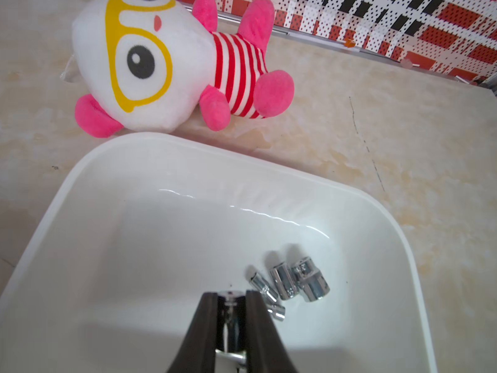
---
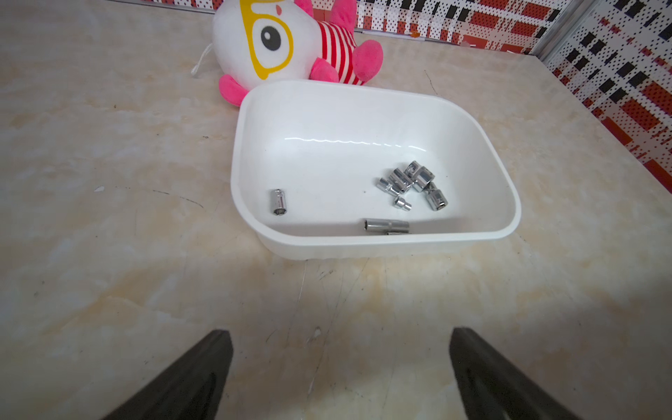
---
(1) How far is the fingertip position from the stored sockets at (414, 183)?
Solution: 21.2 cm
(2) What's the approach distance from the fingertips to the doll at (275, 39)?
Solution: 23.4 cm
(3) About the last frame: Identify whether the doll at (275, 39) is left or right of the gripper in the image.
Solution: left
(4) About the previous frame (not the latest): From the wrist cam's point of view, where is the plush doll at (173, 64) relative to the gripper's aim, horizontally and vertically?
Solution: left by 4.6 cm; up by 9.3 cm
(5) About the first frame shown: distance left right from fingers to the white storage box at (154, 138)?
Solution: left by 5.3 cm
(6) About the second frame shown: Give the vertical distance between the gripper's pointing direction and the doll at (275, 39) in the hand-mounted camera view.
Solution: up by 12.4 cm
